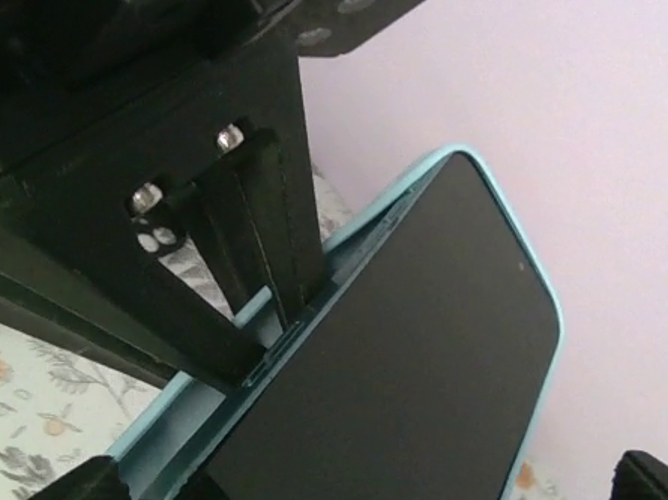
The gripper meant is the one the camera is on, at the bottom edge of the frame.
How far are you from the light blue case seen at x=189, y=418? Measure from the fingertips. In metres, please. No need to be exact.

0.04 metres

